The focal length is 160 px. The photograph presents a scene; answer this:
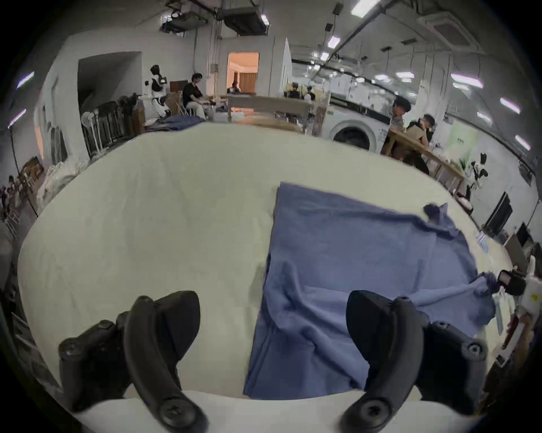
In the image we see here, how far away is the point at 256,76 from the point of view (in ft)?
14.14

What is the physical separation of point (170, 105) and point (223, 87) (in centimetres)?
256.3

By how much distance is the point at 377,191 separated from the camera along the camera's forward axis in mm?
401

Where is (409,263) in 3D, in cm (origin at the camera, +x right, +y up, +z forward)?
(24.3, -8.2, 20.7)

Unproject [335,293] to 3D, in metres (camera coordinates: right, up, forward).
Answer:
(0.076, -0.091, 0.167)

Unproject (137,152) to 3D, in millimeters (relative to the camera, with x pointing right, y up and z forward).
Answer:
(-486, 235, 421)

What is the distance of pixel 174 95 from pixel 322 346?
5.27m

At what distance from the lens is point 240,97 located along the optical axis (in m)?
1.08

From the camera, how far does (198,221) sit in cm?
23.3

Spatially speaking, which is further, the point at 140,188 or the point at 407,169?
the point at 407,169

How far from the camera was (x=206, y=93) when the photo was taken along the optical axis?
414.7cm

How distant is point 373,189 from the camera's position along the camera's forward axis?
405mm

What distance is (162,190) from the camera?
0.907ft

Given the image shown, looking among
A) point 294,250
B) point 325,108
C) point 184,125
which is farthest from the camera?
point 325,108

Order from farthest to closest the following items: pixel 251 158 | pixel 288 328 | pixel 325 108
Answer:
pixel 325 108
pixel 251 158
pixel 288 328

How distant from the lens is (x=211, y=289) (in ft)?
0.54

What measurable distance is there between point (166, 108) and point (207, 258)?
3.80 meters

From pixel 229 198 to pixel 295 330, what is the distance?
23.2 cm

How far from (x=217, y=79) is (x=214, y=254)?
22.167 feet

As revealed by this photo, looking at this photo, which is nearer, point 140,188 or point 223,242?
point 223,242

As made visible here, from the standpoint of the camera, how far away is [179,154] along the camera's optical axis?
1.355 feet

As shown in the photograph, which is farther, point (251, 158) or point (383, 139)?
point (383, 139)

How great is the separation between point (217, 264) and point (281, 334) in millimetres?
112
